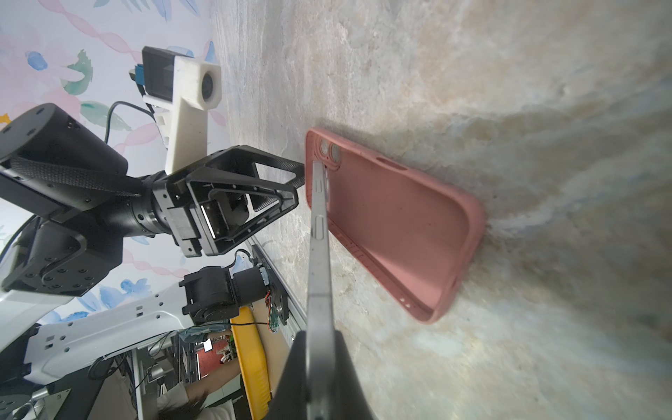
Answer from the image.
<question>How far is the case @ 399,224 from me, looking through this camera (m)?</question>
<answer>The case @ 399,224 sits about 0.140 m away.</answer>
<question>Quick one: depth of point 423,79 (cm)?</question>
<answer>I'd say 11.2 cm.</answer>
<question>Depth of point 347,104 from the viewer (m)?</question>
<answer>Approximately 0.165 m.</answer>
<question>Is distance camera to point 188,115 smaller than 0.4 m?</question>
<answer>Yes.</answer>
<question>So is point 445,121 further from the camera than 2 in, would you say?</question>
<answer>Yes.</answer>
